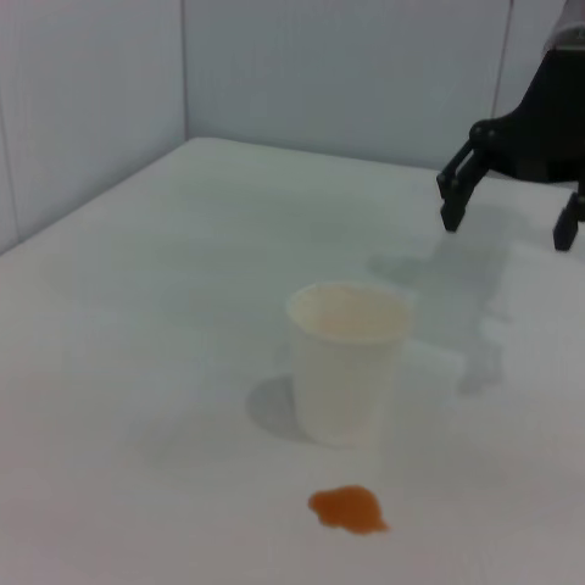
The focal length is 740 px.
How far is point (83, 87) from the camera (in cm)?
75.2
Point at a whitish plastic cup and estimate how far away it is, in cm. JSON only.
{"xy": [349, 326], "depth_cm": 46.5}
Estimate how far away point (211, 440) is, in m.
0.447
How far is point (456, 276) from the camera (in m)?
0.666
